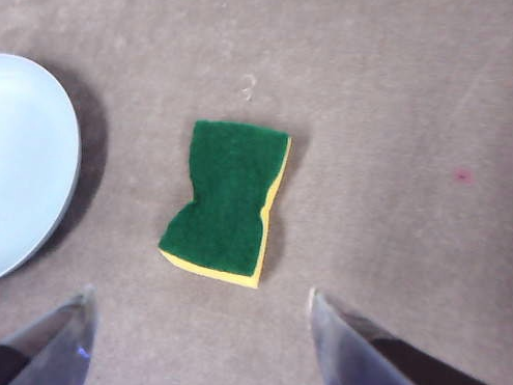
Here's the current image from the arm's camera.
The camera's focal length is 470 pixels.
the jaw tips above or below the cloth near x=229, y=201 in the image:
below
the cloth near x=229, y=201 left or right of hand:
right
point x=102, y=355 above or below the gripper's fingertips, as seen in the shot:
below
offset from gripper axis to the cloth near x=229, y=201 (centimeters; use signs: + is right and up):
1.6, -3.0
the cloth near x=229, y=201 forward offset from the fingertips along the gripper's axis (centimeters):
16.6
